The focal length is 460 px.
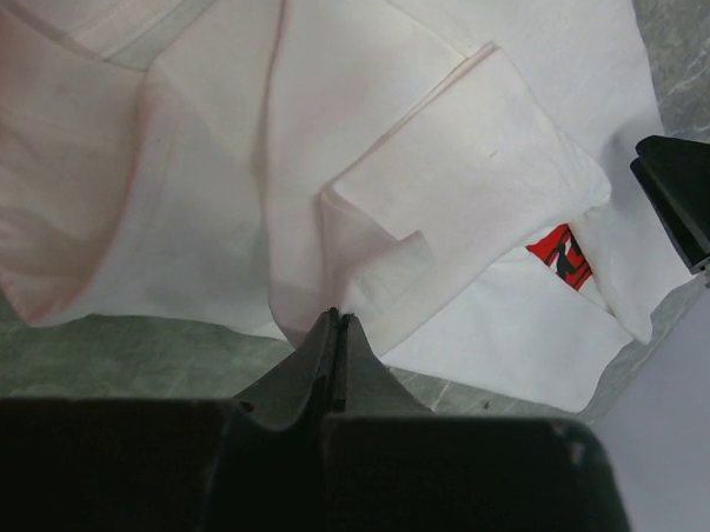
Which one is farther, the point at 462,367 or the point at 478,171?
the point at 462,367

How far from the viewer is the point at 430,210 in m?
0.229

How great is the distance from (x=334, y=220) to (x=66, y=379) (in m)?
0.127

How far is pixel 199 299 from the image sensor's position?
0.633 ft

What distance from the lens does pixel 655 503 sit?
684 millimetres

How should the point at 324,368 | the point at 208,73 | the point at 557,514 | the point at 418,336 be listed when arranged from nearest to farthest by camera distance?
the point at 557,514 → the point at 324,368 → the point at 208,73 → the point at 418,336

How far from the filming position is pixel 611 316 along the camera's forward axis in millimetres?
507

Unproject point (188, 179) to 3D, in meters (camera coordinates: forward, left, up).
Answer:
(0.164, 0.059, 0.031)

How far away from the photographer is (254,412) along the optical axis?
7.0 cm

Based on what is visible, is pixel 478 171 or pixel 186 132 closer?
pixel 186 132

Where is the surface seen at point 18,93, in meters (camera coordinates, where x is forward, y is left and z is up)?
(0.130, 0.095, 0.049)

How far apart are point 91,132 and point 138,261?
1.74 inches

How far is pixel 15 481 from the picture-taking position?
30 mm

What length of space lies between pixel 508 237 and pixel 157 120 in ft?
0.606

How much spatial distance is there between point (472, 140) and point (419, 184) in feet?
0.124

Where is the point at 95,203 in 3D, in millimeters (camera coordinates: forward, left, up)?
(158, 89, 22)

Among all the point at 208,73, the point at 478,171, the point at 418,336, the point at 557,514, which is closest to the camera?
the point at 557,514

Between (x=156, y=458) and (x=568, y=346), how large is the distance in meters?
0.516

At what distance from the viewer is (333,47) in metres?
0.179

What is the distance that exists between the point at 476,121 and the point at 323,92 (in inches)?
3.38

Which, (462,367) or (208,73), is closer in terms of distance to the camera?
(208,73)

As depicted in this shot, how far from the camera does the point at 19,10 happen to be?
124 mm

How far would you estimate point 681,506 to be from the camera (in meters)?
0.664
